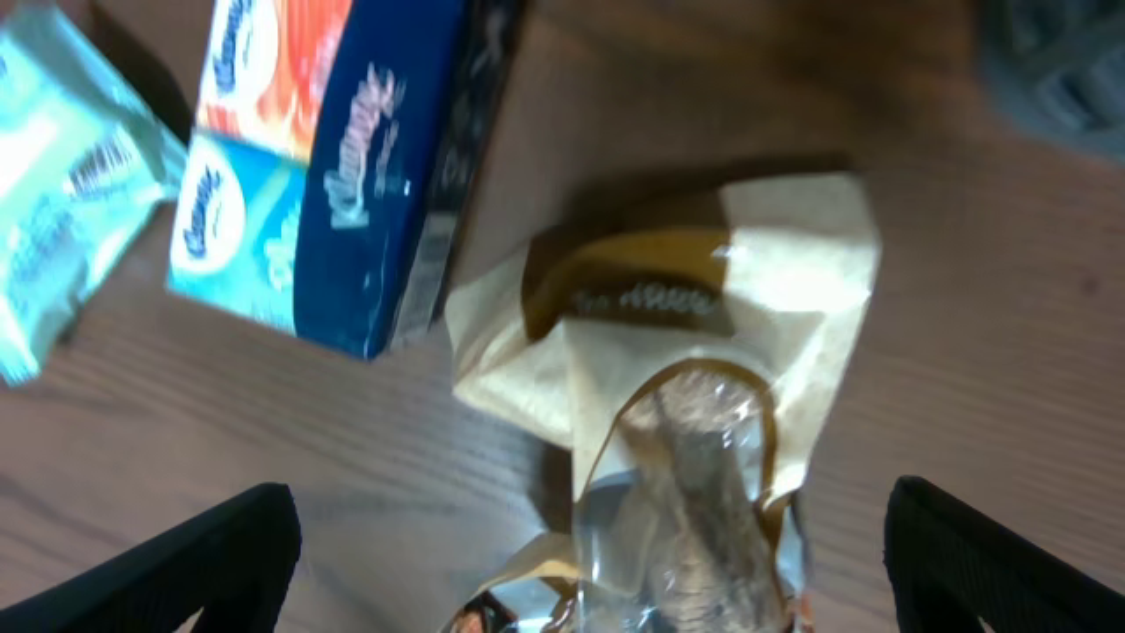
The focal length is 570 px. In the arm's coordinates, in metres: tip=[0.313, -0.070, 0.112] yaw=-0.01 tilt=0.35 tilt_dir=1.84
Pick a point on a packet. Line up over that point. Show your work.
Packet: at (654, 336)
Where the gripper would land: (586, 418)
Offset right in the image: about 0.019 m
Offset up in the image: about 0.019 m
Image right, in the arm's axes = (cos(yaw), sin(yaw)) = (cos(-0.01), sin(-0.01)) = (1.000, -0.010)
Image up, in the arm's axes = (-sin(yaw), cos(yaw)) = (0.010, 1.000)
Move = offset right * image right + offset up * image up = 0.019 * (1.000, -0.010) + 0.019 * (0.010, 1.000) = (0.019, 0.019) m
Goal = tip + move = (0.313, -0.070) + (0.019, 0.019) = (0.332, -0.051) m
Length of the move = sqrt(0.019^2 + 0.019^2) = 0.027 m
Lined up before moving (within 0.02 m)? 0.027 >= 0.02, so no
